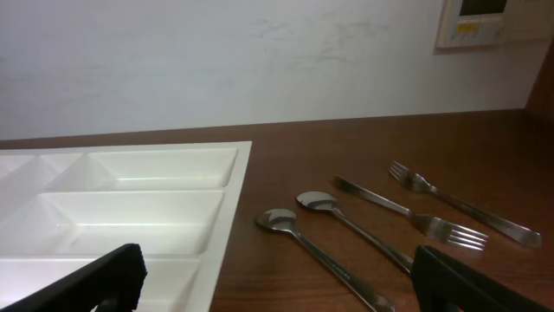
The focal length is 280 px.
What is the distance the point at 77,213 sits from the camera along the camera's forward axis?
1.192 feet

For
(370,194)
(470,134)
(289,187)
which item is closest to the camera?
(370,194)

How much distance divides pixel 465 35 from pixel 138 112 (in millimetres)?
673

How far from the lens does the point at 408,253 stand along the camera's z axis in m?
0.298

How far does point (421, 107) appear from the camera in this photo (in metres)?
0.606

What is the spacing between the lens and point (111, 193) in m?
0.346

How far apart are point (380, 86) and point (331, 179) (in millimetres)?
274

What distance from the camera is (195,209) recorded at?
346mm

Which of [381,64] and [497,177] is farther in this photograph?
[381,64]

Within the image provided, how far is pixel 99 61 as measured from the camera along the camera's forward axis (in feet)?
1.831

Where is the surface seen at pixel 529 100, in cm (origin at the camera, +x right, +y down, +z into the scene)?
(53.8, -11.6, 58.8)

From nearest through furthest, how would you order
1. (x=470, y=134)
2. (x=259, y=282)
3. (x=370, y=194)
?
1. (x=259, y=282)
2. (x=370, y=194)
3. (x=470, y=134)

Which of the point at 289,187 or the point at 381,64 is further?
the point at 381,64

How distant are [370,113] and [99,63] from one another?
22.45 inches

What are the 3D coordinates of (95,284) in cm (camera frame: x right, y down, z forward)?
(-4.6, 3.3, 7.1)

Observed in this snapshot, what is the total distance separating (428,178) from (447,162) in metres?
0.063

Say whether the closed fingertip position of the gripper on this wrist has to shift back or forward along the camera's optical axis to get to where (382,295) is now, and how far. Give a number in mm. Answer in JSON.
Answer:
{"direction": "forward", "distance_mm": 162}

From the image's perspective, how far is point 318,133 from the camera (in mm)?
568

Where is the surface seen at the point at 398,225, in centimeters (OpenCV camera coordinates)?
(14.8, 8.5, 33.4)

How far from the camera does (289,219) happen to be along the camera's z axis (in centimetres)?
34.6

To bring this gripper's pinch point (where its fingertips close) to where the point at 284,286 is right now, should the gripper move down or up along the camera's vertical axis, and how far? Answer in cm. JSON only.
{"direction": "down", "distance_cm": 9.3}

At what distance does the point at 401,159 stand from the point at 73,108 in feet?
2.211

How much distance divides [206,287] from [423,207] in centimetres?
28.6

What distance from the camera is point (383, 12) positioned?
0.512m

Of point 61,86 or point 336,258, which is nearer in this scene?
point 336,258

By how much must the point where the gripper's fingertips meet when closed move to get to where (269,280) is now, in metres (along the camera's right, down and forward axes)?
(-0.005, 0.090, 0.185)

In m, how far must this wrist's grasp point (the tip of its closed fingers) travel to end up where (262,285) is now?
0.203
